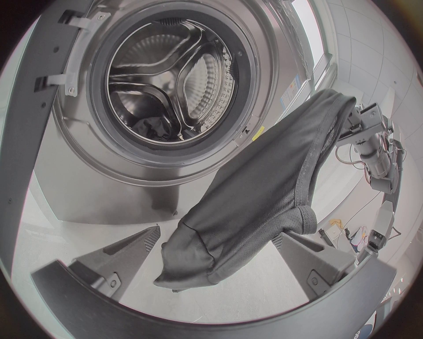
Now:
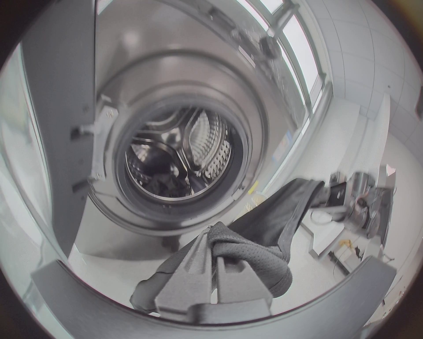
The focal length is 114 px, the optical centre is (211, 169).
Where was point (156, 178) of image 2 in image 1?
[143, 120]
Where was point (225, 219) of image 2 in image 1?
hidden
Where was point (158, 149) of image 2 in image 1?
[148, 97]
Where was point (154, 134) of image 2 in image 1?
[144, 77]
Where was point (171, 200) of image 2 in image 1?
[160, 144]
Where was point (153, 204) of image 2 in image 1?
[137, 144]
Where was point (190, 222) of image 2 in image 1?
[184, 171]
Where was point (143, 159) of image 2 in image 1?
[129, 110]
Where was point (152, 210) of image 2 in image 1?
[134, 147]
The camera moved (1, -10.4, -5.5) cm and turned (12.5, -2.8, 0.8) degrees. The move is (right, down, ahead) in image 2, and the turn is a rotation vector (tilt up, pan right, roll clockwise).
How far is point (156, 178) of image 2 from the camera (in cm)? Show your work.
Same point in image 1: (143, 120)
Lens distortion: too large to triangulate
Depth by eye ≈ 38.0 cm
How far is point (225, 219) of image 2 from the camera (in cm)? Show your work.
Same point in image 1: hidden, so can't triangulate
Depth by eye ≈ 42.3 cm
